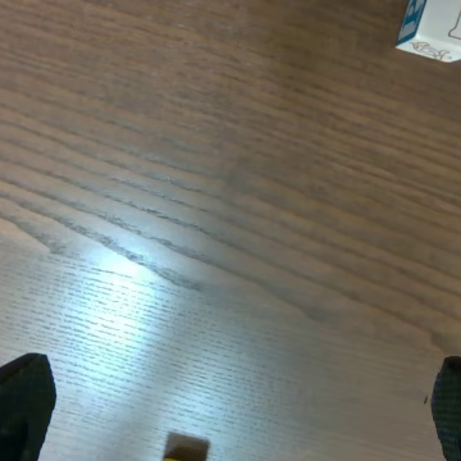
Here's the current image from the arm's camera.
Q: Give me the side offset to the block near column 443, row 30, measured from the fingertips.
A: right 9.3 cm
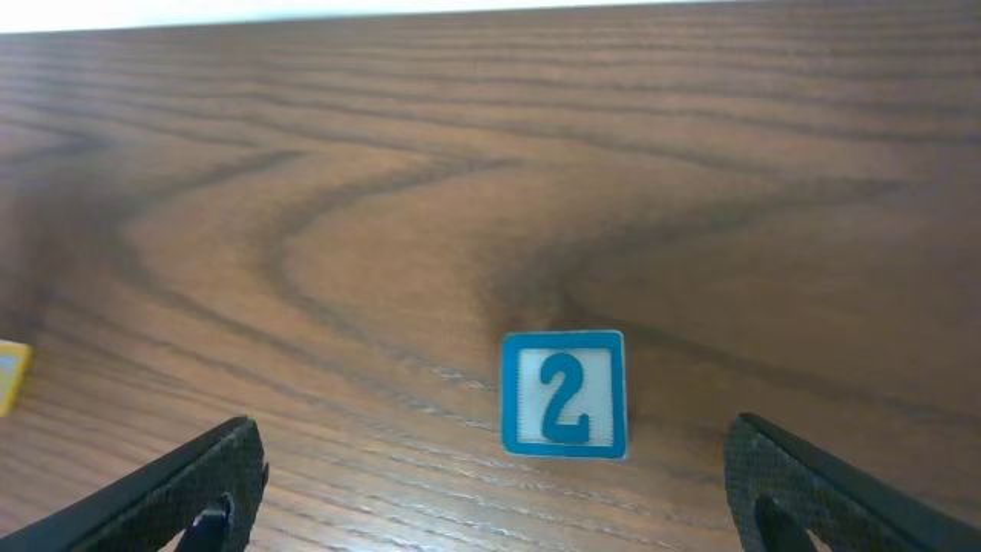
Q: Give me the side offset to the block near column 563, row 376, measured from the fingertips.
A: right 1.9 cm
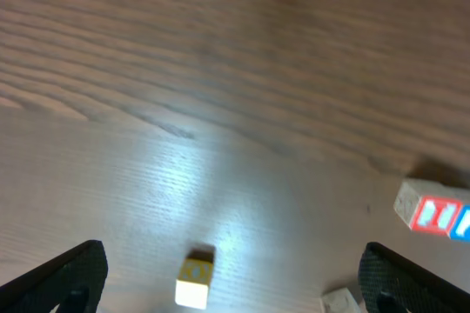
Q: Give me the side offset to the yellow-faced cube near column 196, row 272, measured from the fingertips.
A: left 3.2 cm
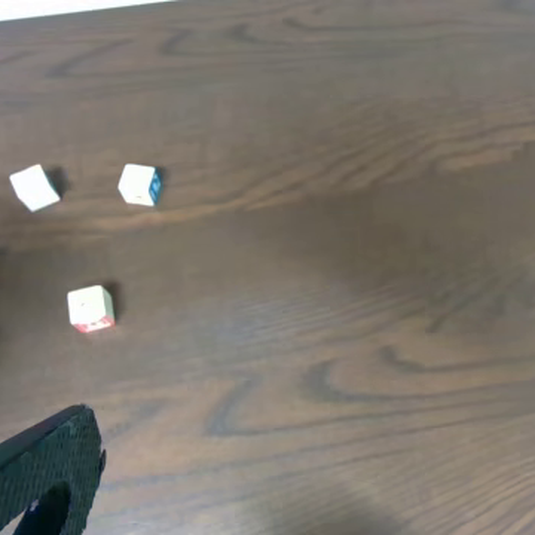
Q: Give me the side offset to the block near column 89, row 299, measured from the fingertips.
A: left 21.6 cm
